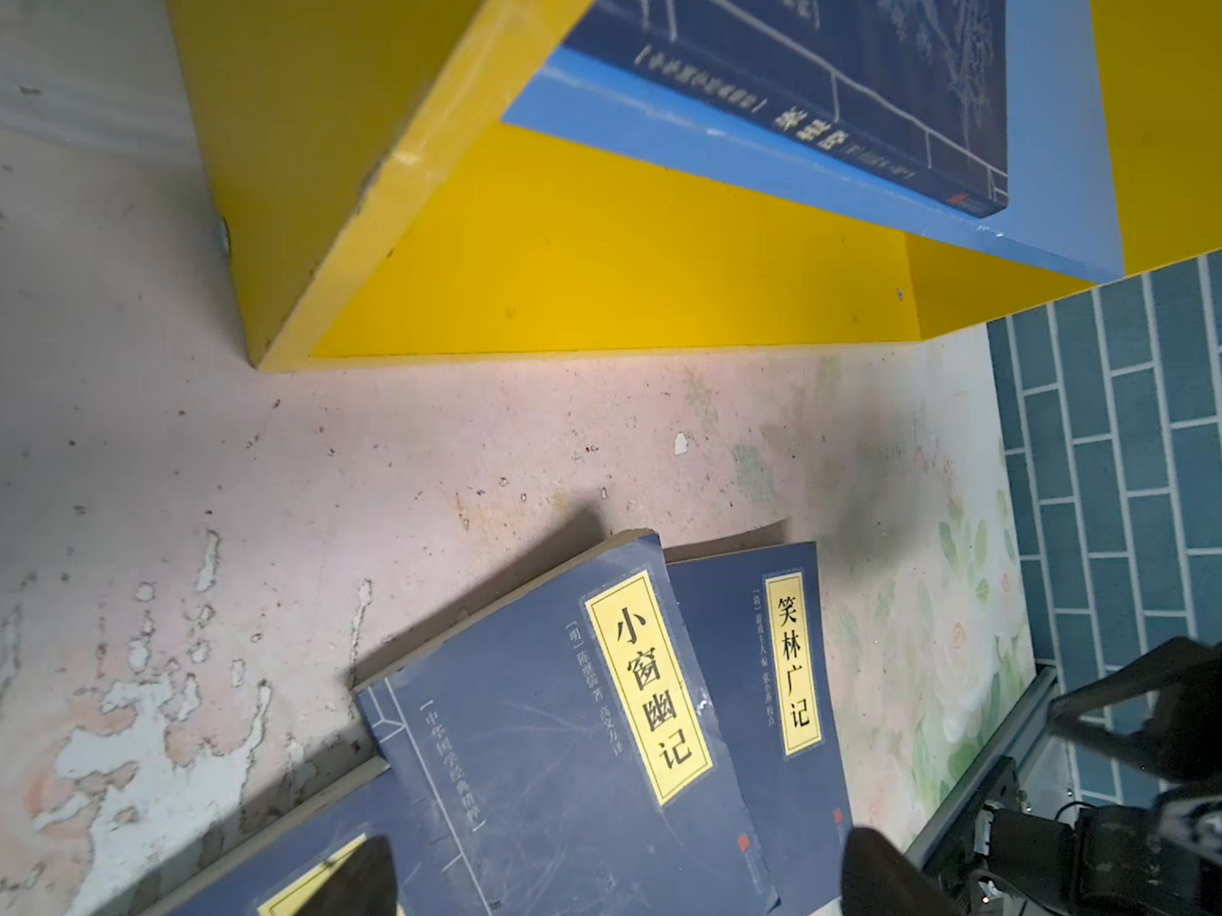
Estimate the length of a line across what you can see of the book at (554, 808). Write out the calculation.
Physical size ~ 12.7 cm
Edges: (436, 865), (720, 730)
Apparent size = sqrt((720 - 436)**2 + (865 - 730)**2) = 314 px
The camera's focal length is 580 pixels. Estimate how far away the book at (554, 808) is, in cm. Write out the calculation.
Distance from the camera = focal length * physical size / apparent size = 580 * 12.7 / 314 = 23.5 cm
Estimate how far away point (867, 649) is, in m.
0.421
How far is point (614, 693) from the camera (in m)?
0.239
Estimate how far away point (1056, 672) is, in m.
0.720
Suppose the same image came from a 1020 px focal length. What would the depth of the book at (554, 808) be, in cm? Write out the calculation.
Distance from the camera = focal length * physical size / apparent size = 1020 * 12.7 / 314 = 41.3 cm
